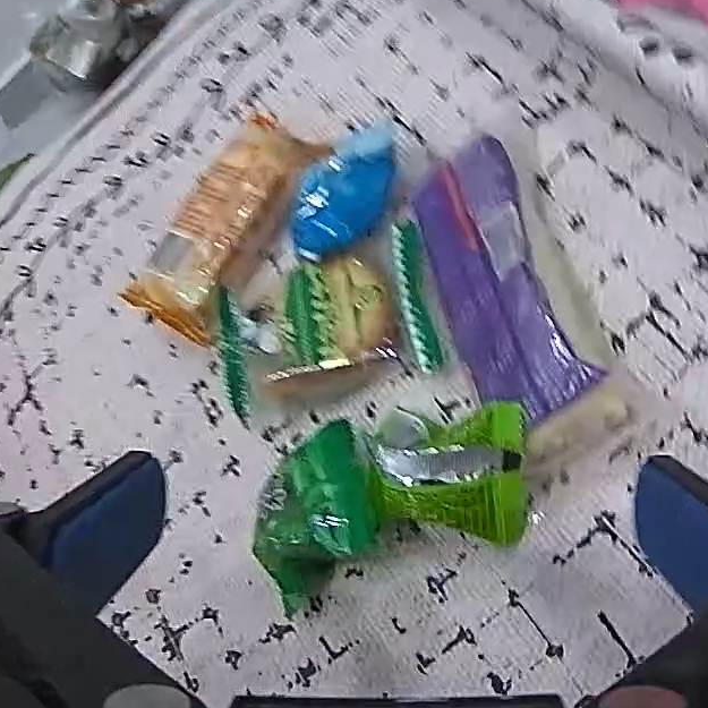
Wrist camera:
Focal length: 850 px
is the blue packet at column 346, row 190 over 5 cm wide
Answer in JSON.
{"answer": false}
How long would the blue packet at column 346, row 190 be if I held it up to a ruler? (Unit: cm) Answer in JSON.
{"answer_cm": 5.1}
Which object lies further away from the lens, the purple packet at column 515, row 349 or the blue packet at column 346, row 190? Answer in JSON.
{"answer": "blue packet"}
